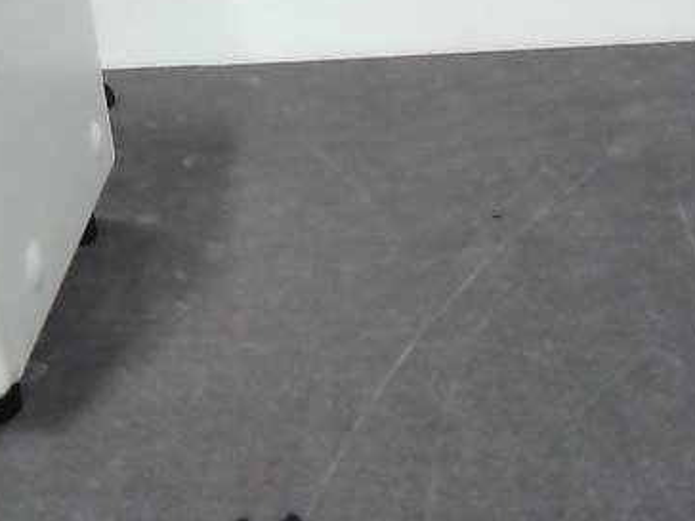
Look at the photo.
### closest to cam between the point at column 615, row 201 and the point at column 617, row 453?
the point at column 617, row 453

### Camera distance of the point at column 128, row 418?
around 12.5 inches

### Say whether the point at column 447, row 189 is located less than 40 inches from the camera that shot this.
yes

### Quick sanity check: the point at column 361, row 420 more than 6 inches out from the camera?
yes

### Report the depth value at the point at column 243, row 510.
around 10.9 inches

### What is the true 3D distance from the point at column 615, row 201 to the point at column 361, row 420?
around 9.0 inches

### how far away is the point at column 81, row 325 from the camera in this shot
around 14.7 inches

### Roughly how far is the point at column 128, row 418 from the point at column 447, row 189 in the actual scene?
around 9.7 inches

